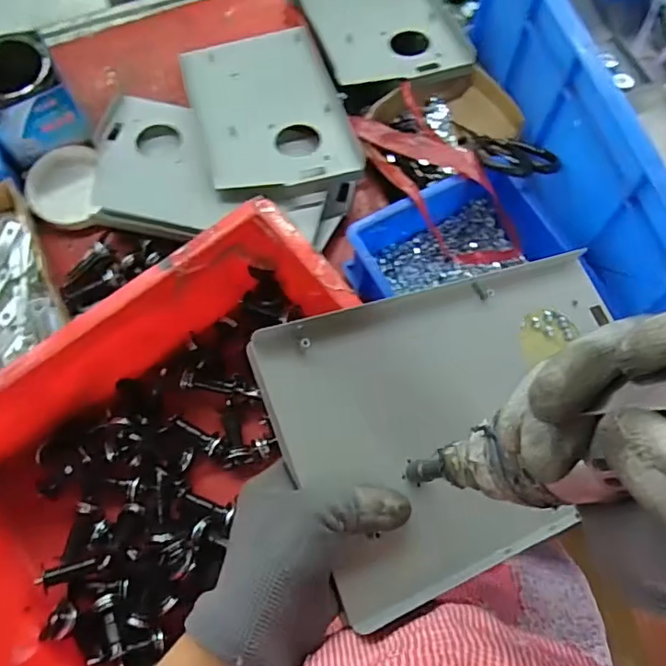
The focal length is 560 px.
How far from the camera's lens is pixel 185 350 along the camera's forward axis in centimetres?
58.8

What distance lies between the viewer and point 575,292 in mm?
422

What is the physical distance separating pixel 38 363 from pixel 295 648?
1.059ft

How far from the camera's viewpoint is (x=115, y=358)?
0.536 metres

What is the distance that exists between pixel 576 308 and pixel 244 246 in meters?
0.291

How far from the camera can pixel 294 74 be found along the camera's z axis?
684 mm

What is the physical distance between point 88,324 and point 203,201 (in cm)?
20.6

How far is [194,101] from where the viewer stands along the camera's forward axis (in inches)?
26.31

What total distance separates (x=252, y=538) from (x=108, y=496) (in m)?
0.332

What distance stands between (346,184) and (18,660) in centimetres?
55.8

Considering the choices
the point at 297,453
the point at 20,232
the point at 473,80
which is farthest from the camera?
the point at 473,80

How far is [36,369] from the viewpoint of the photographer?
1.519 feet

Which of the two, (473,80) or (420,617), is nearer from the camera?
(420,617)

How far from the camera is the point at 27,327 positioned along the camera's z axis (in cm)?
60.9

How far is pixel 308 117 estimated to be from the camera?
654mm

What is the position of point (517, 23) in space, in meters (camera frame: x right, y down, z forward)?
(0.195, -0.328, 0.591)

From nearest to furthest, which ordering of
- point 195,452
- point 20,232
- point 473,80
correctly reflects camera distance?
1. point 195,452
2. point 20,232
3. point 473,80

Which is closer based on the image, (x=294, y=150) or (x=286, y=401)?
(x=286, y=401)

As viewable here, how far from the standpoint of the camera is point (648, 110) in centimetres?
69.5

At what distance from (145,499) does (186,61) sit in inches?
20.41

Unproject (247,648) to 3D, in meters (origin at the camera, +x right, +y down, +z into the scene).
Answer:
(-0.038, 0.141, 0.250)

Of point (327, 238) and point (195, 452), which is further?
point (327, 238)

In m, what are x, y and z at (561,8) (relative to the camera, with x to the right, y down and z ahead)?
(0.209, -0.297, 0.511)
